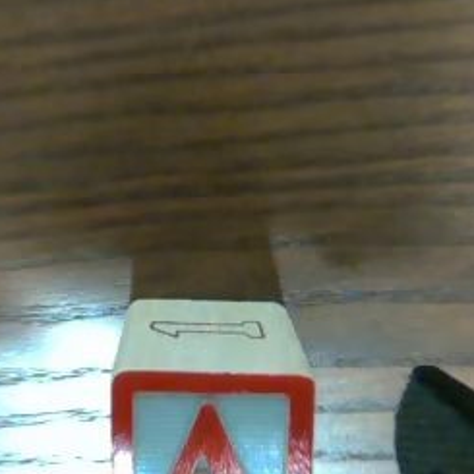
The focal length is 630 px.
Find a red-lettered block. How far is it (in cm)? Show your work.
Location: (211, 387)
Edge pixels: (113, 411), (312, 411)
Size in pixels = 312 - 113 = 199 px
Actual size ~ 2.8 cm
Depth = focal length * actual size / size in pixels = 630 * 2.8 / 199 = 8.9 cm
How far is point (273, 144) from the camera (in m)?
0.116
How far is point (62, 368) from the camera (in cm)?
12.5
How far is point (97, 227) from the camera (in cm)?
12.0
